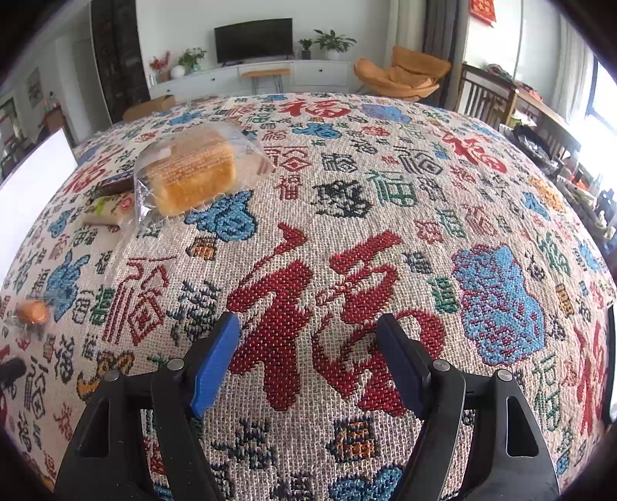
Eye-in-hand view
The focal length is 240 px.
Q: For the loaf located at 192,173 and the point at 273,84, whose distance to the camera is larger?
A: The point at 273,84.
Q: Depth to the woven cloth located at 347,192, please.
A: 18.9 centimeters.
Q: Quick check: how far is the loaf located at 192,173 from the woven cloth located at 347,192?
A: 12.2 centimeters.
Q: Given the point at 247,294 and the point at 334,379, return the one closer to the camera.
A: The point at 334,379.
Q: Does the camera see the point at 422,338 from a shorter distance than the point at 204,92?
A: Yes.
